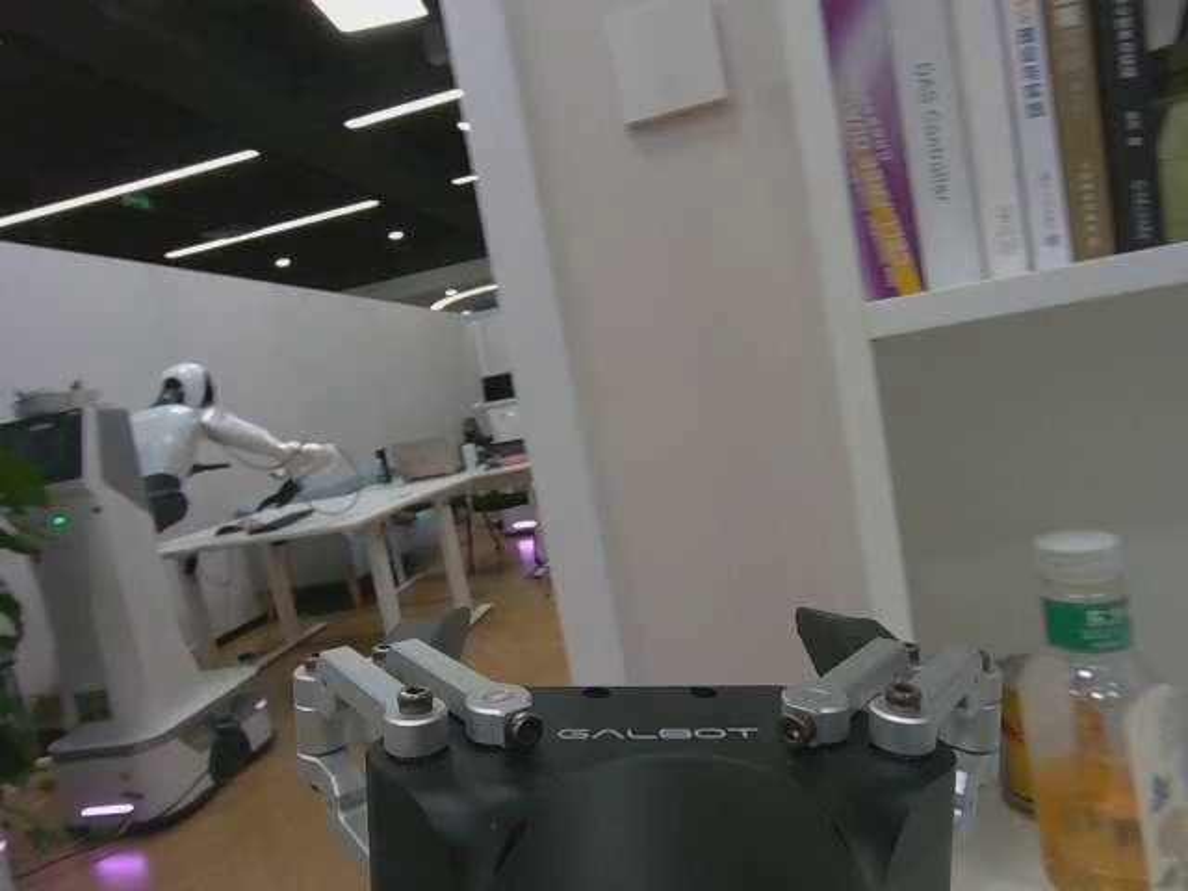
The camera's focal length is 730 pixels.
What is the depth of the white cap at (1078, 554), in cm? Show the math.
Real size ≈ 2.9 cm
Endpoints: (1078, 531), (1078, 583)
Size in pixels = 583 − 531 = 52 px
Depth = focal length × real size / size in pixels = 730 × 2.9 / 52 = 40.7 cm
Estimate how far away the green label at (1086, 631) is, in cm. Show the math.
Real size ≈ 2.6 cm
Endpoints: (1086, 604), (1086, 652)
Size in pixels = 652 − 604 = 48 px
Depth = focal length × real size / size in pixels = 730 × 2.6 / 48 = 39.5 cm
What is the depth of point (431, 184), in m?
6.903
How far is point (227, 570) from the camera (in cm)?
408.5
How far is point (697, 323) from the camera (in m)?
0.622
